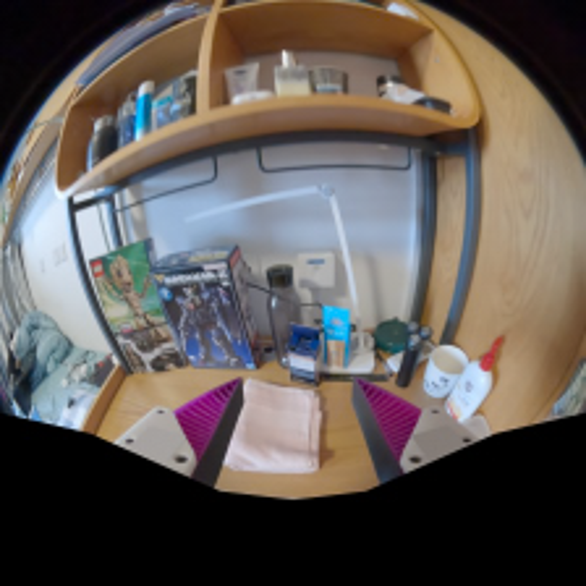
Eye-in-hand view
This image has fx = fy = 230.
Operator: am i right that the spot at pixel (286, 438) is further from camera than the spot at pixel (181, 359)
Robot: Nope.
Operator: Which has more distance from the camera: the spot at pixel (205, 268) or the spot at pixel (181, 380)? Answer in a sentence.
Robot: I'd go with the spot at pixel (181, 380).
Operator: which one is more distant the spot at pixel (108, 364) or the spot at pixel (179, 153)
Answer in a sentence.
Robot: The more distant is the spot at pixel (108, 364).
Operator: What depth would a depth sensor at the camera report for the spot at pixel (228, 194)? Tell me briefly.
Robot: Roughly 52.9 cm from the viewpoint.
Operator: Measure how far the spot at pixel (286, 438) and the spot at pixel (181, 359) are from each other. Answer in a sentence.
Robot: It's about 37.6 cm.
